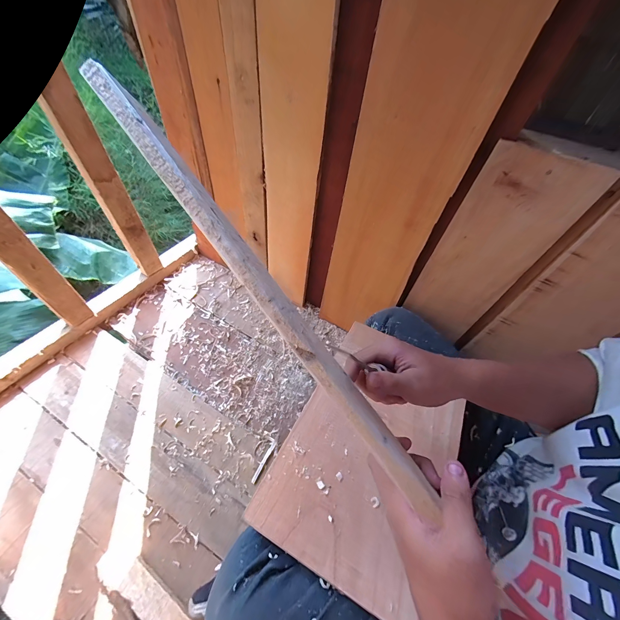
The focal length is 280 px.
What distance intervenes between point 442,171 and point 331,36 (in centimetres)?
22.2

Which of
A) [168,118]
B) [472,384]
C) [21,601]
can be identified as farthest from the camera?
[168,118]

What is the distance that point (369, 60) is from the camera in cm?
35.3

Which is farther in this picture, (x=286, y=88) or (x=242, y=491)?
(x=242, y=491)

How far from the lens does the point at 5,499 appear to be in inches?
18.54

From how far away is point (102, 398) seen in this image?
1.922ft

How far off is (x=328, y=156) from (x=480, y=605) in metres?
0.525

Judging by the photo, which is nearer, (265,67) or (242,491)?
(265,67)

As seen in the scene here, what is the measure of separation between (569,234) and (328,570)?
0.492 meters

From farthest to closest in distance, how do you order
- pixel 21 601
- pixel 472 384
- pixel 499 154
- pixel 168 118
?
pixel 168 118 → pixel 21 601 → pixel 499 154 → pixel 472 384

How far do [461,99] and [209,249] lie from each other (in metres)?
0.711

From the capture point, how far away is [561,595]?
230 millimetres

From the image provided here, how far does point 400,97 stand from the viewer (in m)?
0.360

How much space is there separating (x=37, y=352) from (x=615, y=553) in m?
0.901

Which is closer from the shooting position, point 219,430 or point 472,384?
point 472,384

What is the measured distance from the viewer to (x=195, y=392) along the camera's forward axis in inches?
24.05

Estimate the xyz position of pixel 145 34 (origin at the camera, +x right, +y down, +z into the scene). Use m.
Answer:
(-0.286, -0.480, 0.484)

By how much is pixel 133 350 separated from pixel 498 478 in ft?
2.405

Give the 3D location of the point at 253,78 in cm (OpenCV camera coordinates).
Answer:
(-8.9, -36.6, 43.9)

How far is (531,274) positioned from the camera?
41.8 cm

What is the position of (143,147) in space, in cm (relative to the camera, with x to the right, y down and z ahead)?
(-12.8, -12.5, 21.4)

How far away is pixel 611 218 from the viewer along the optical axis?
328mm

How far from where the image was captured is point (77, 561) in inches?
17.14
